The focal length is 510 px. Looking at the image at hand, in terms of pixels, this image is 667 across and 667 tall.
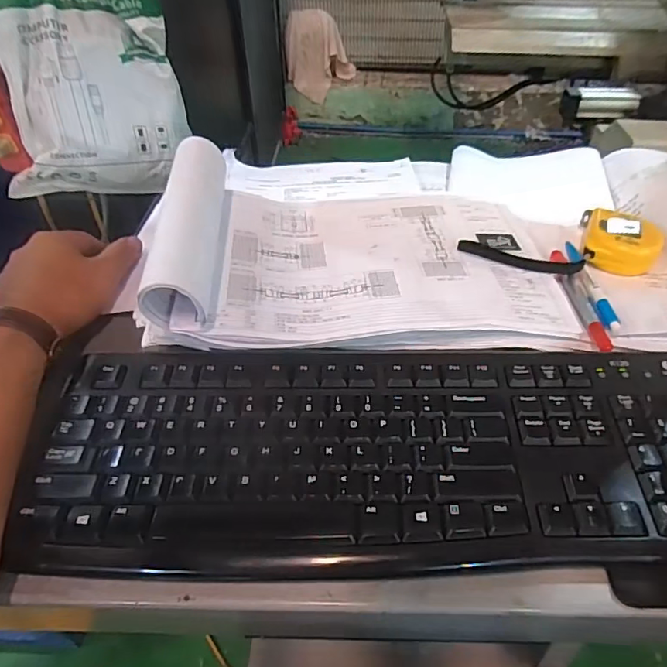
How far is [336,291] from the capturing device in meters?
0.395

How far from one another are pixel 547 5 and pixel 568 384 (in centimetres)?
246.7

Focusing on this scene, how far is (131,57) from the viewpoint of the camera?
0.647m

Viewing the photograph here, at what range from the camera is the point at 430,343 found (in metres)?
0.365

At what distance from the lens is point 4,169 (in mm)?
751

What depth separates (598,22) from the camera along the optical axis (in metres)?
2.191

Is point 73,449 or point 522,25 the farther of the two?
point 522,25

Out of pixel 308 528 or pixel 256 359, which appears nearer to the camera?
pixel 308 528

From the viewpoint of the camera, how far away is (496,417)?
0.317 meters

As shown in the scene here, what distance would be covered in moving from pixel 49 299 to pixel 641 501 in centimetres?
39.9

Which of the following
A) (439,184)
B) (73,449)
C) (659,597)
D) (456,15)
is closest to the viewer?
(659,597)

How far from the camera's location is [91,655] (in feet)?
3.989

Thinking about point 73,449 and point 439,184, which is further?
point 439,184

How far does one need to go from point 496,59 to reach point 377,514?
7.863 ft

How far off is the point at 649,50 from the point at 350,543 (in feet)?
7.736

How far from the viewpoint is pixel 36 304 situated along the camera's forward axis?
0.359 m

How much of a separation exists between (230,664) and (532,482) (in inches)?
45.79

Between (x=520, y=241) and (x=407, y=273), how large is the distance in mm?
128

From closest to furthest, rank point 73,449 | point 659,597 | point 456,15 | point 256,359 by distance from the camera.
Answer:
point 659,597 → point 73,449 → point 256,359 → point 456,15

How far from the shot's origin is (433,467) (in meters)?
0.294

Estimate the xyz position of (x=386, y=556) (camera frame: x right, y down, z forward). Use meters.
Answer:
(0.028, 0.119, 0.266)

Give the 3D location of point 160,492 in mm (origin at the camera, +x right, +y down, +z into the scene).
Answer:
(-98, 91, 294)

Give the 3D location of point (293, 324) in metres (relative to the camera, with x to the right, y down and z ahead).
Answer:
(-0.027, -0.005, 0.362)
